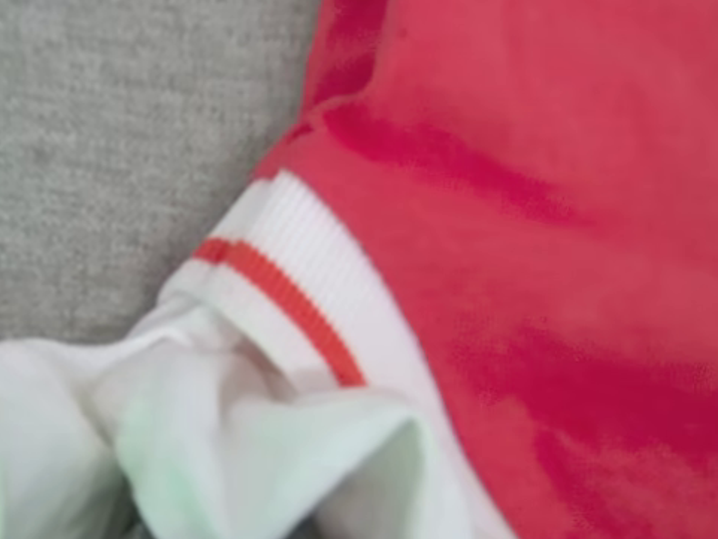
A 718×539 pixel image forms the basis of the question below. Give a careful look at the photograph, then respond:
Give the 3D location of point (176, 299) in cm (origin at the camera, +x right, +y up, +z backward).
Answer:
(-2.1, -0.3, -8.3)

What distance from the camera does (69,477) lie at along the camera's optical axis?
0.069 meters

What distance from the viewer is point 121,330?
8.4cm

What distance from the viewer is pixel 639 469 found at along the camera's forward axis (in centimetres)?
11.1

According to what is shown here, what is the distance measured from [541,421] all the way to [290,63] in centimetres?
5.9

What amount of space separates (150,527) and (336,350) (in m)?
0.029

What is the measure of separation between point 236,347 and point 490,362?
0.114 ft

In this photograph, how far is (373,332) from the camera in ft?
0.290

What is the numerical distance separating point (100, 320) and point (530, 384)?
57mm

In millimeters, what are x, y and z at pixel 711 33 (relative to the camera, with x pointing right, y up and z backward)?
(53, 36, -125)

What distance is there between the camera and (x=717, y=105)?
12.4 cm

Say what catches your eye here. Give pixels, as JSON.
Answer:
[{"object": "sleeve", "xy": [229, 445]}]

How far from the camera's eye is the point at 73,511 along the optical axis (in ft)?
0.228

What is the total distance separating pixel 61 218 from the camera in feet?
0.267

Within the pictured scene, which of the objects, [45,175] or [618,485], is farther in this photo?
[618,485]

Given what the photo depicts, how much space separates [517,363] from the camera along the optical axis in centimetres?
10.1
